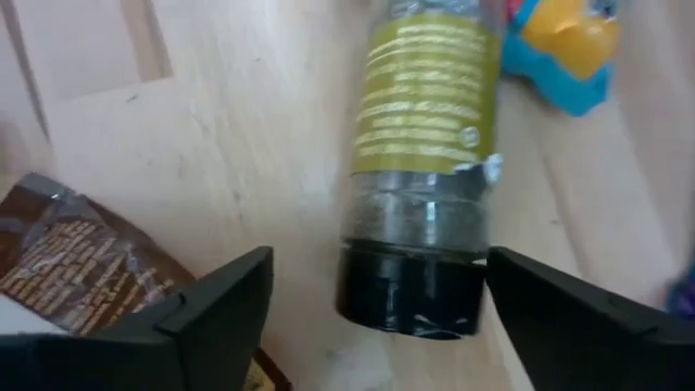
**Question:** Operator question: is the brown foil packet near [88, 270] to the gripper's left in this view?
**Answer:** Yes

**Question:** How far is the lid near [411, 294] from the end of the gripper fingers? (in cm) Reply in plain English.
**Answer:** Measured from the fingertips, the lid near [411, 294] is 1.9 cm away.

